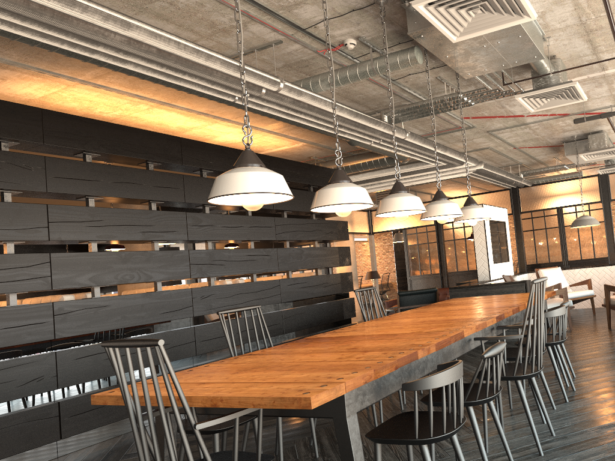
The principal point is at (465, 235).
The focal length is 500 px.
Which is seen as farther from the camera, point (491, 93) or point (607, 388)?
point (491, 93)

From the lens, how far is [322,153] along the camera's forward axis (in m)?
7.85

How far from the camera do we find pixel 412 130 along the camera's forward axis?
7076mm

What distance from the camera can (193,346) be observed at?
16.3 ft

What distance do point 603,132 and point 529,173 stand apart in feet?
8.10

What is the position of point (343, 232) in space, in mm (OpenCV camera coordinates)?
(-1830, -53, 7450)

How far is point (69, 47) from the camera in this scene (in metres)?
3.04

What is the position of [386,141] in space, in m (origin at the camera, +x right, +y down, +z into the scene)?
(-0.98, -1.15, 6.14)

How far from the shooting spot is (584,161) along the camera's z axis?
959 centimetres

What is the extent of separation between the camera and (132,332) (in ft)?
14.7

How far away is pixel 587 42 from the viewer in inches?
184

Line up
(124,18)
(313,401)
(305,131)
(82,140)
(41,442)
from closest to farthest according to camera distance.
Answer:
1. (313,401)
2. (124,18)
3. (41,442)
4. (82,140)
5. (305,131)

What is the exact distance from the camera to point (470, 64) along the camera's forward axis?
4298 mm

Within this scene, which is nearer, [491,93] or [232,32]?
[232,32]

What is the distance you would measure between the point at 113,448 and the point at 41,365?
842 mm

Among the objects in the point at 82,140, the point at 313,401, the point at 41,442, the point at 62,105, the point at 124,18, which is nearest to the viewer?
the point at 313,401

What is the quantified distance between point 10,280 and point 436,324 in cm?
319

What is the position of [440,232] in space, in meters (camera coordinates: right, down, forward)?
(-0.61, -0.07, 12.03)

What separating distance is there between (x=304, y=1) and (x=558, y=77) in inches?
96.2

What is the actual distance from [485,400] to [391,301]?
8984 millimetres

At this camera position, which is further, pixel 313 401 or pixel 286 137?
pixel 286 137

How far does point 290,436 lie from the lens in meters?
3.80

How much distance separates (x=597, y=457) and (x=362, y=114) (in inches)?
149
